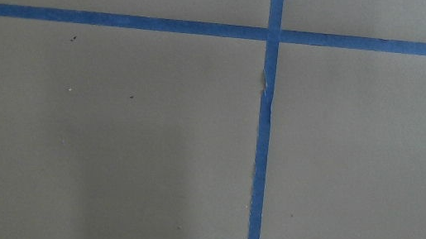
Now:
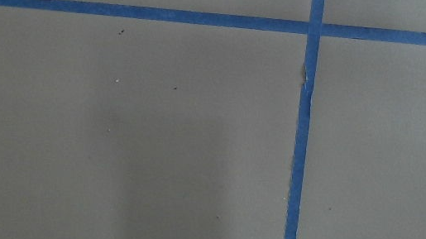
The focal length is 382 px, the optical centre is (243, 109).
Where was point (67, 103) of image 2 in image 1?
[16, 114]
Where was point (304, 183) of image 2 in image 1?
[266, 190]
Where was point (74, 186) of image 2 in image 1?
[26, 200]
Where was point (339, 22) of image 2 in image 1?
[298, 29]
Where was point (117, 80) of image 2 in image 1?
[70, 89]
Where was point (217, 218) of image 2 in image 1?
[178, 229]
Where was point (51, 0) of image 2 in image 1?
out of view
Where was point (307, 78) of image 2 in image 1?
[267, 85]
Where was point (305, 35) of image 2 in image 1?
[264, 42]
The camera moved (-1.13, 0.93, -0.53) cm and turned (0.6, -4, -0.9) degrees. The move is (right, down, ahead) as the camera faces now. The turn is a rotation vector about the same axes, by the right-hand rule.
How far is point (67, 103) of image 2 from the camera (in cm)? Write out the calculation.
In image 1: (16, 114)
Lens distortion: small
Without the rotation = (16, 114) rotated by (-0.6, 4, 0.9) degrees = (51, 115)
Shift in x = 51 − 67 = -16 px
Pixels from centre = 51 − 243 = -192 px
Depth = (focal length × move right − pixels from centre × move ahead) / shift = (382 × (-1.13) − (-192) × (-0.53)) / (-16) = (-431.66 − 101.76) / (-16) = -533.42 / (-16) = 33.3 cm
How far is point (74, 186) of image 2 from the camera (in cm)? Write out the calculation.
In image 1: (26, 200)
Lens distortion: small
Without the rotation = (26, 200) rotated by (-0.6, 4, 0.9) degrees = (58, 198)
Shift in x = 58 − 74 = -16 px
Pixels from centre = 58 − 243 = -185 px
Depth = (focal length × move right − pixels from centre × move ahead) / shift = (382 × (-1.13) − (-185) × (-0.53)) / (-16) = (-431.66 − 98.05) / (-16) = -529.71 / (-16) = 33.1 cm
